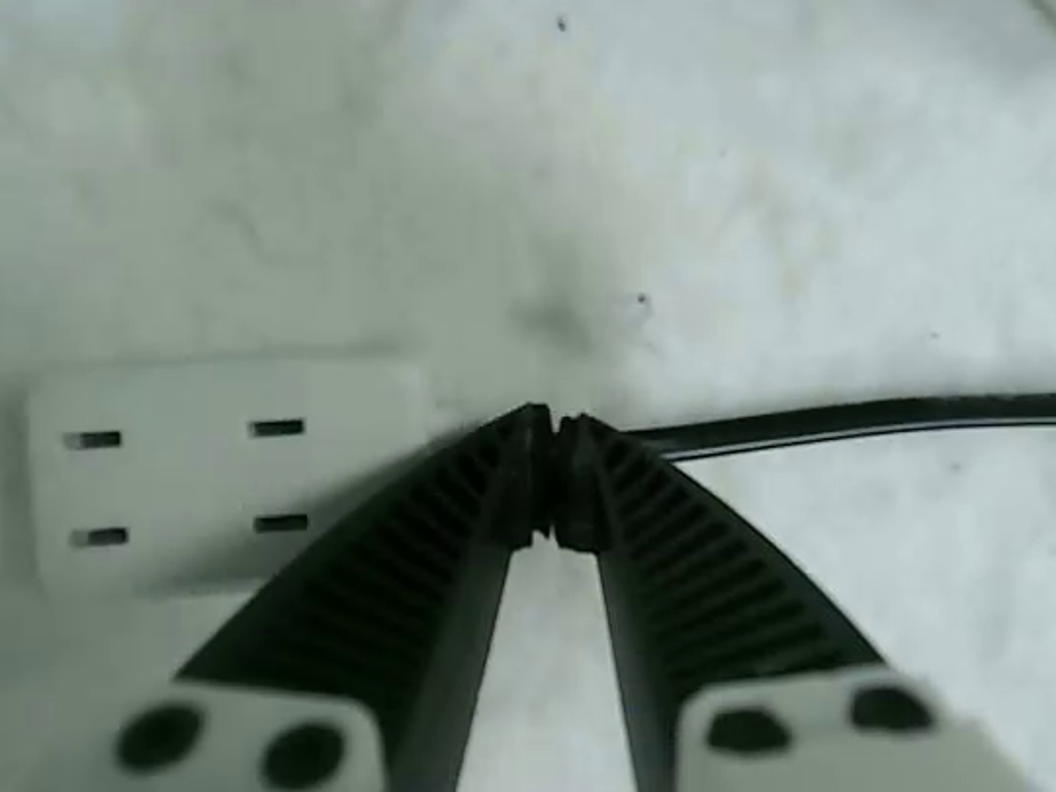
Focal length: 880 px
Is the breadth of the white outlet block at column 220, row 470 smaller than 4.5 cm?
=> yes
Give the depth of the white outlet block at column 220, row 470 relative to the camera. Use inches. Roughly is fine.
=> About 5 in from the camera.
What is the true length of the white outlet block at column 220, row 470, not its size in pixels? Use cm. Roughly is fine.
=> Somewhere around 5 cm.
